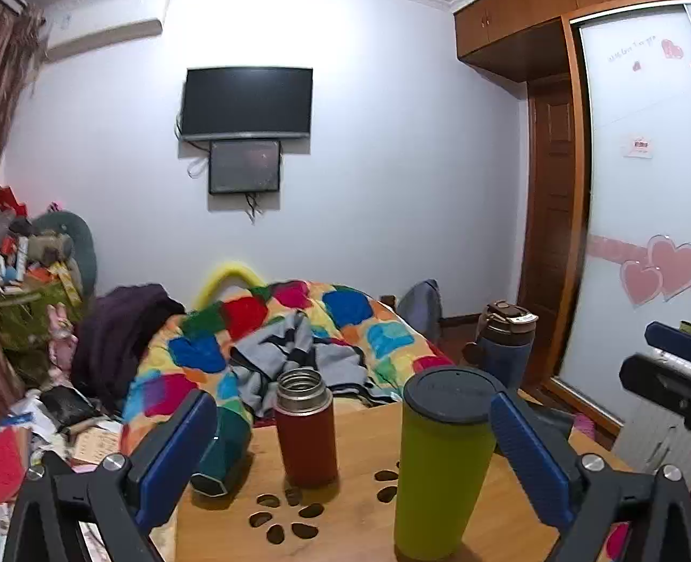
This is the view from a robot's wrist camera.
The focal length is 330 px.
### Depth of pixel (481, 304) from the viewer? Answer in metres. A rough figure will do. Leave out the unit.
2.5

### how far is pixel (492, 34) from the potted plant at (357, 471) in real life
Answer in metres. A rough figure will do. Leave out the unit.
can't see any potted plant

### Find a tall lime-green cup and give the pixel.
(438, 470)

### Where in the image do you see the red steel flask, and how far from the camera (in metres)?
(304, 430), 0.3 metres

